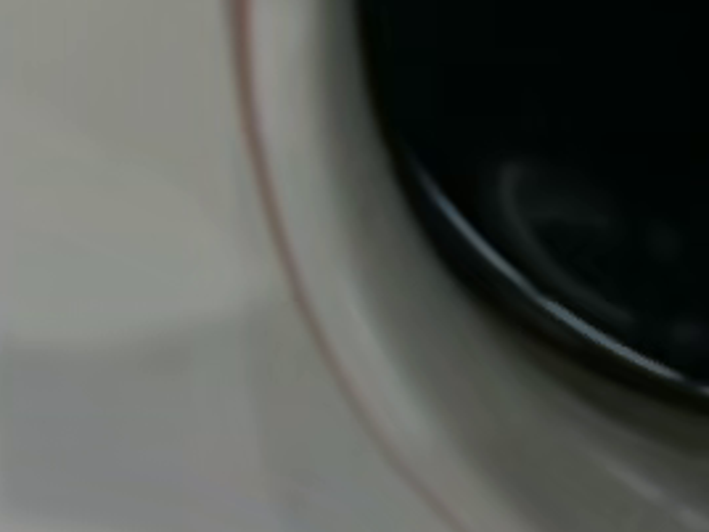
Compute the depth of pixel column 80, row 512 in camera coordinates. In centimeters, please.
Roughly 20.1 cm.
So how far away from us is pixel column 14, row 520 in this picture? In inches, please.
The camera is 8.0 in from pixel column 14, row 520.
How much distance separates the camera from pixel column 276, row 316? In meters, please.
It's 0.190 m away.
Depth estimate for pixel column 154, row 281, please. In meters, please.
Around 0.190 m.
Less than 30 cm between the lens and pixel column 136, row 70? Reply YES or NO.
YES
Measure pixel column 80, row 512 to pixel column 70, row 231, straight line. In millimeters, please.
It's about 38 mm.
